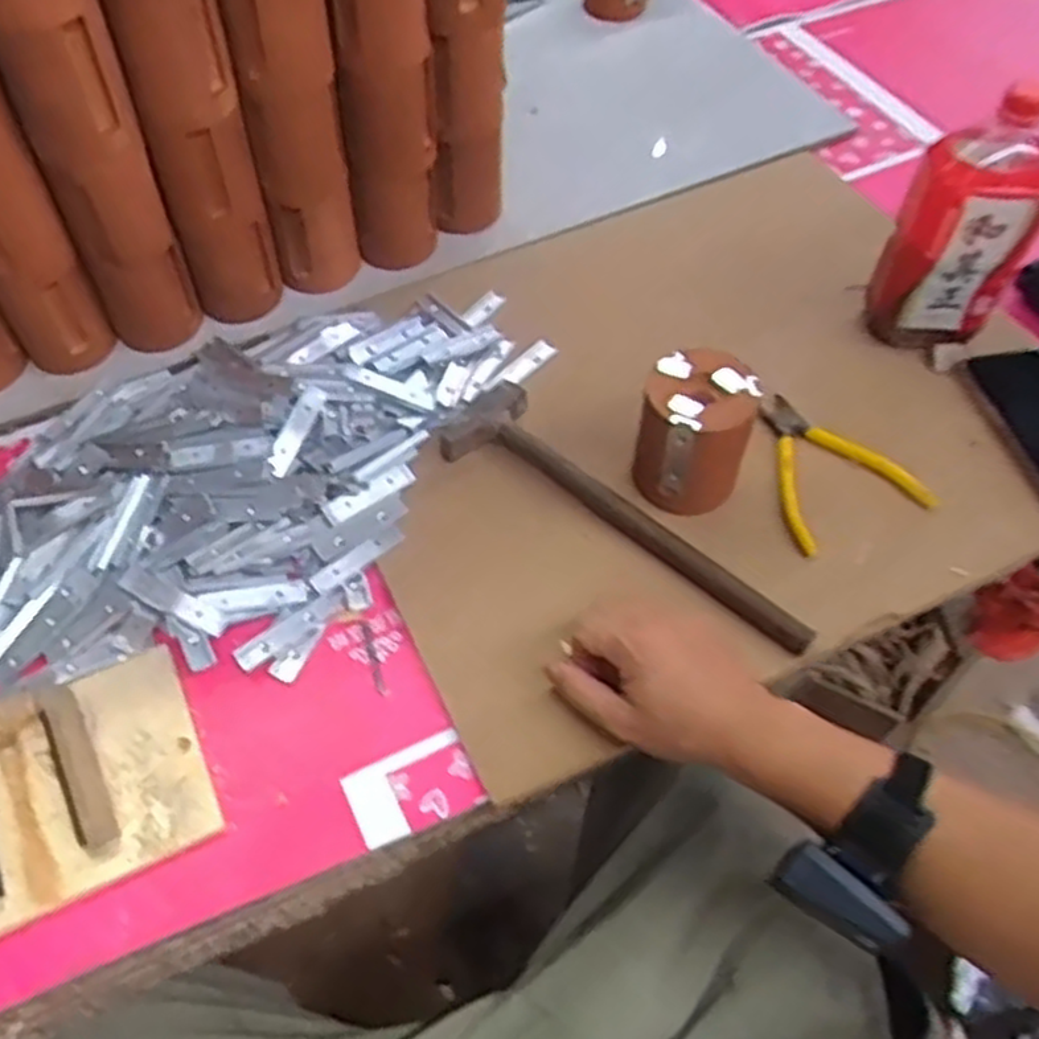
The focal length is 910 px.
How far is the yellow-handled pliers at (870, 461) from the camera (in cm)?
71.2
